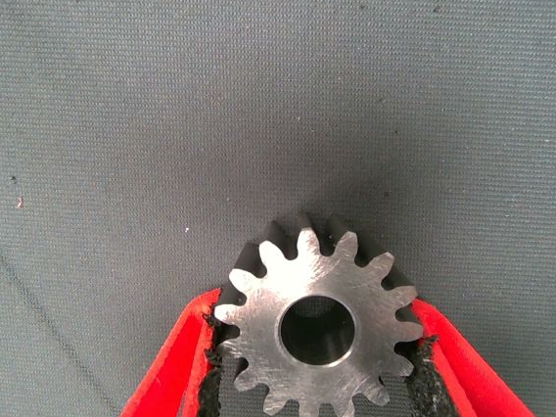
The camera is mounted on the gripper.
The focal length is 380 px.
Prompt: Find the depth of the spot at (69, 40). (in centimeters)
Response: 9.0 cm

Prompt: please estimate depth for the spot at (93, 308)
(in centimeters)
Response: 9.9 cm

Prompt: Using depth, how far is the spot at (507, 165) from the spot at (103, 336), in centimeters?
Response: 11.2 cm

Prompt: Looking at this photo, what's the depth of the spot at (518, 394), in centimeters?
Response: 10.1 cm

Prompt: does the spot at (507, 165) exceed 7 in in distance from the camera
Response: No

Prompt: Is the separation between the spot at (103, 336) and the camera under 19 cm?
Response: Yes

